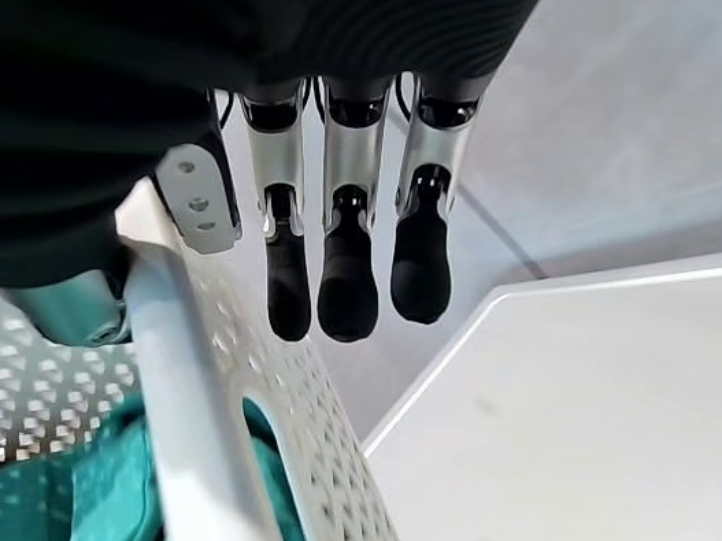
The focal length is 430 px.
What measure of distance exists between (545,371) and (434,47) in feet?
1.11

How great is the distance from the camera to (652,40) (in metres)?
0.33

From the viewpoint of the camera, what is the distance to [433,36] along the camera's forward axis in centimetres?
7.0

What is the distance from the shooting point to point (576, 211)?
483mm

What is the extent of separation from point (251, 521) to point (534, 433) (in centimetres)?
29.3

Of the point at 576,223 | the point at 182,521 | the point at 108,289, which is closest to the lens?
the point at 182,521

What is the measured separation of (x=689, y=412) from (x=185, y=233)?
0.27 metres

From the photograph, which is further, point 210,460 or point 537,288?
point 537,288

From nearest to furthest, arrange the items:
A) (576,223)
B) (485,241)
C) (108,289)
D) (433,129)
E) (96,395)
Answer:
(108,289) → (433,129) → (96,395) → (576,223) → (485,241)

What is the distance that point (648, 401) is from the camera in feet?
0.87

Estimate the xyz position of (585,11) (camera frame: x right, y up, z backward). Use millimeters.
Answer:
(162, 188, -351)

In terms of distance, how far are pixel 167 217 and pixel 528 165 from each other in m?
0.45

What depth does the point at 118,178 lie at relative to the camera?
0.06m

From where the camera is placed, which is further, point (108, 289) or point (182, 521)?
point (108, 289)

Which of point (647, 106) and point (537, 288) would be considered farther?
point (537, 288)

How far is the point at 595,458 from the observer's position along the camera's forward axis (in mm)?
257

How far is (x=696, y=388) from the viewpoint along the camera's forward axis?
0.25m

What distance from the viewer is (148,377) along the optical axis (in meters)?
0.07

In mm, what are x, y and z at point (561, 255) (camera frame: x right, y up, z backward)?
(232, 16, -541)

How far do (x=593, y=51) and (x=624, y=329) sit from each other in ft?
0.70

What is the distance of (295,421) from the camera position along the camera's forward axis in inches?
4.89

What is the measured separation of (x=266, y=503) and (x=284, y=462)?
0.133ft

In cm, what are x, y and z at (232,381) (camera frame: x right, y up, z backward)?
(-2.6, -2.3, -8.5)
